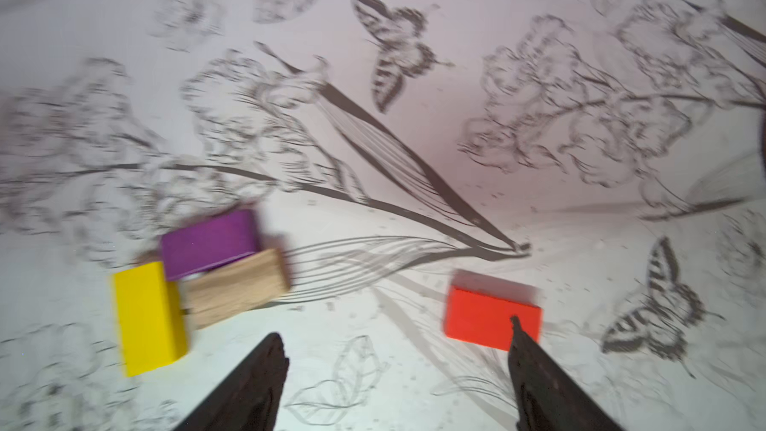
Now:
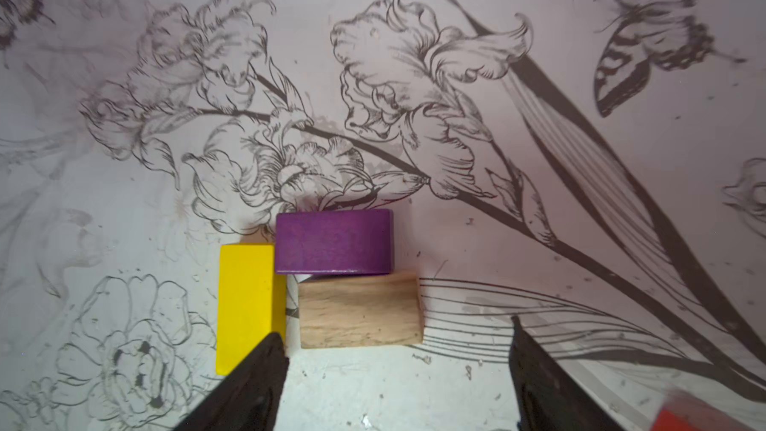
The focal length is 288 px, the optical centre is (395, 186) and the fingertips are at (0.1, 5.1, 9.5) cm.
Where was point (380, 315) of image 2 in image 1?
[252, 284]
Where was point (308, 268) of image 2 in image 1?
[192, 268]
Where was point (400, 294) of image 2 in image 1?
[264, 265]
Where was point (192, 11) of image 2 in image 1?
[48, 92]
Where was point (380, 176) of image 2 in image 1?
[240, 188]
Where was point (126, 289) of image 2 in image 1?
[27, 345]
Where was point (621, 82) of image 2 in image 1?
[389, 89]
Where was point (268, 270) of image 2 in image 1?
[158, 281]
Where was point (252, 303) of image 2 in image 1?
[148, 312]
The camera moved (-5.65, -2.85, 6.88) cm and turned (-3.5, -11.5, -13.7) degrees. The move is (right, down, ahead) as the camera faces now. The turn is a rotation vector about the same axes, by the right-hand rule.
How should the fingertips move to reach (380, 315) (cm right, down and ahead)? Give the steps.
In image 1: (252, 284)
Lens distortion: small
With the camera's turn undone = (252, 284) rotated by (3.5, 11.5, 13.7) degrees = (305, 232)
Disparity in y = 232 - 315 = -83 px
Pixels from centre = 232 - 186 = 46 px
Depth = (focal length * move down - pixels from centre * move ahead) / disparity = (288 * (-2.85) - 46 * 6.88) / (-83) = (-820.8 - 316.48) / (-83) = -1137.28 / (-83) = 13.7 cm
Right of the camera: about -0.7 cm
Down from the camera: about 5.7 cm
Offset = (right, down, depth) - fingertips = (-0.7, 5.7, 13.7) - (0.1, 5.1, 9.5) = (-0.8, 0.6, 4.2) cm
Between the fingers? no
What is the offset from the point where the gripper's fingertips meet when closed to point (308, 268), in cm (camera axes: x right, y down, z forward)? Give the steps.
In image 1: (192, 268)
Lens distortion: small
With the camera's turn undone = (192, 268) rotated by (3.5, 11.5, 13.7) degrees = (260, 204)
Disparity in y = 204 - 268 = -64 px
Pixels from centre = 204 - 186 = 18 px
Depth = (focal length * move down - pixels from centre * move ahead) / disparity = (288 * (-2.85) - 18 * 6.88) / (-64) = (-820.8 - 123.84) / (-64) = -944.64 / (-64) = 14.8 cm
Right of the camera: about -4.5 cm
Down from the camera: about 3.9 cm
Offset = (right, down, depth) - fingertips = (-4.5, 3.9, 14.8) - (0.1, 5.1, 9.5) = (-4.6, -1.2, 5.3) cm
Between the fingers? no
